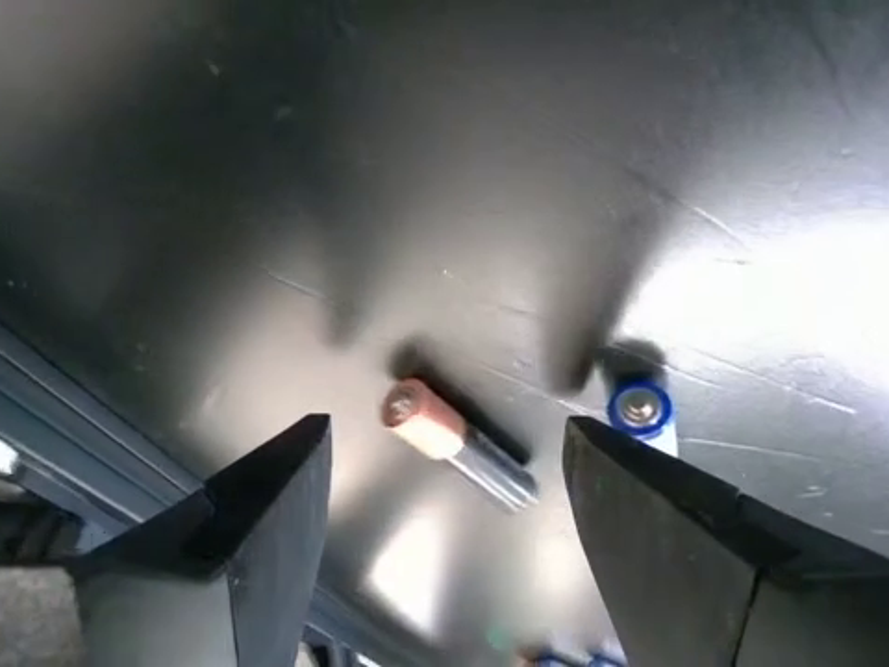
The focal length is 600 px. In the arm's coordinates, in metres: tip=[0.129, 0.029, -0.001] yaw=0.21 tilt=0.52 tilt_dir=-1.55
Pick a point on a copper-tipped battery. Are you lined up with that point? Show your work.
Copper-tipped battery: at (454, 441)
Spot straight below the gripper: (448, 433)
Error right in the picture ≈ 0.001 m
Error up in the picture ≈ -0.003 m
Picture right, in the arm's axes = (cos(yaw), sin(yaw)) = (cos(0.21), sin(0.21)) = (0.978, 0.208)
Picture up, in the arm's axes = (-sin(yaw), cos(yaw)) = (-0.208, 0.978)
Move = error right * picture right + error up * picture up = 0.001 * (0.978, 0.208) + (-0.003) * (-0.208, 0.978) = (0.002, -0.003) m
Goal = tip + move = (0.129, 0.029) + (0.002, -0.003) = (0.131, 0.026) m
Length of the move = sqrt(0.002^2 + (-0.003)^2) = 0.004 m
Lined up (within 0.02 m)? 0.004 < 0.02, so yes
